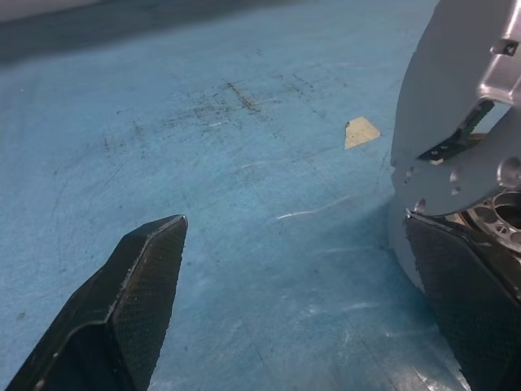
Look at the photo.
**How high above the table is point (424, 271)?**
Approximately 4 cm

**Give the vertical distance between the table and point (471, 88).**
Approximately 8 cm

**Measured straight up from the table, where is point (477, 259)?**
Approximately 6 cm

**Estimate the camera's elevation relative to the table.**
Approximately 13 cm

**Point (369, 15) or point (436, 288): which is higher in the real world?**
Point (436, 288)

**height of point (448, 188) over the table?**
Approximately 5 cm

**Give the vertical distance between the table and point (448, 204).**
Approximately 5 cm

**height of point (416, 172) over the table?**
Approximately 5 cm

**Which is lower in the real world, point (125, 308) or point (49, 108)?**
Point (49, 108)

